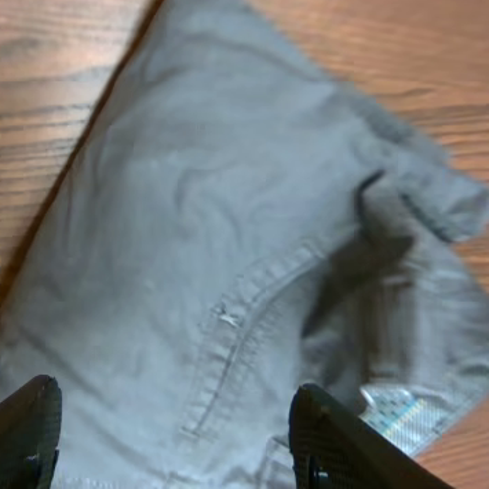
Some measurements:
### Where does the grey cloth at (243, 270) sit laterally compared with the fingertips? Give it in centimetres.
That's 3.7 centimeters to the right.

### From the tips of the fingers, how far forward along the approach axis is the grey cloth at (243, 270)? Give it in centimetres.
15.5 centimeters.

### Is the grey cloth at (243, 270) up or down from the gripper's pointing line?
The gripper should go down.

